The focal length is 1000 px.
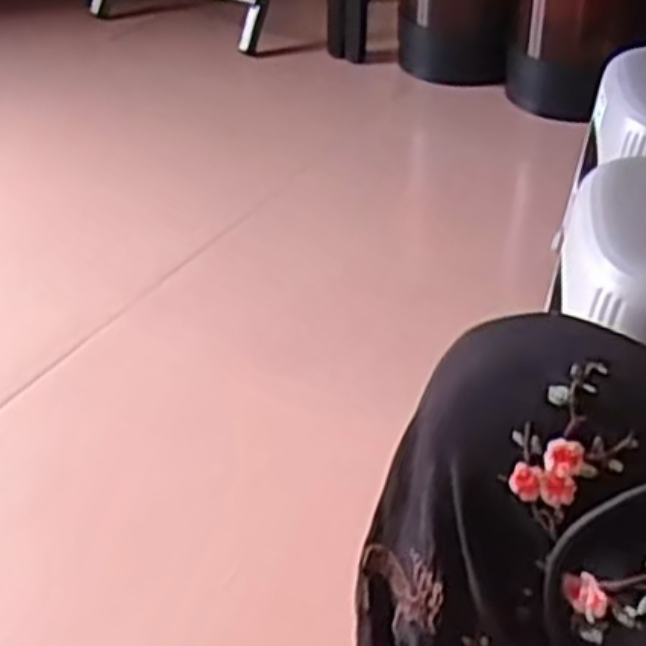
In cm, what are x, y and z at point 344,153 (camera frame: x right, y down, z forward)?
(4.0, -30.9, 182.0)

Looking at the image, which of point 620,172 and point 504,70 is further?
point 504,70

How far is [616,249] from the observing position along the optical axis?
777 mm

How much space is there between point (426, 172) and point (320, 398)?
2.347 ft

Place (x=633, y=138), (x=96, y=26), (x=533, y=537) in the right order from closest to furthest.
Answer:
1. (x=533, y=537)
2. (x=633, y=138)
3. (x=96, y=26)

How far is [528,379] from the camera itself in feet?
1.206

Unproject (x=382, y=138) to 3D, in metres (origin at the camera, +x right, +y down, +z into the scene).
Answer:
(0.107, -0.332, 1.786)

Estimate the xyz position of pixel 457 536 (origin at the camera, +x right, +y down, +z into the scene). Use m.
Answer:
(0.051, 0.079, 0.381)

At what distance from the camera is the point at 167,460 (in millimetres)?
990

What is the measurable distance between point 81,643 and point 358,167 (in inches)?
42.18

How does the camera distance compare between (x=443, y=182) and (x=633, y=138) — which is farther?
(x=443, y=182)

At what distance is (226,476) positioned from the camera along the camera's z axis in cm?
98.8

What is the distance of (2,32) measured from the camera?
212.0 cm

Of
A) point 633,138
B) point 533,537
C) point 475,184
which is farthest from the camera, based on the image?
point 475,184

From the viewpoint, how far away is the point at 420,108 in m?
1.819

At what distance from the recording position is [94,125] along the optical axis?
78.36 inches

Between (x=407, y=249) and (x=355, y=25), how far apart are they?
585mm

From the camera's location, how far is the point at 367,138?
71.45 inches

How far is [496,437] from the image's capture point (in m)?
0.367

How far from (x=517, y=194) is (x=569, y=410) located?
4.335 ft

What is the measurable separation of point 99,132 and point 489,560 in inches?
68.34

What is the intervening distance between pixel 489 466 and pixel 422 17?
1596 millimetres
